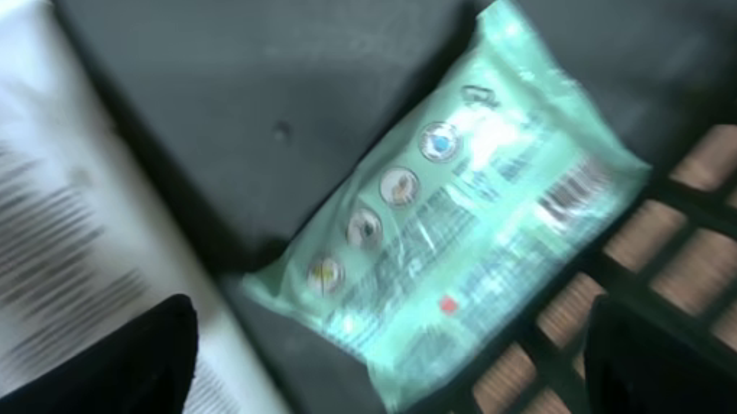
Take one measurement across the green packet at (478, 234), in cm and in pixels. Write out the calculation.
Actual span ≈ 8.0 cm
Endpoints: (378, 145), (539, 288)
Span in the image = √((539 - 378)² + (288 - 145)²) = 215 px
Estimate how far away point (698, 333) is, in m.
0.13
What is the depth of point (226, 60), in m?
0.15
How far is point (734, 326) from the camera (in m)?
0.13
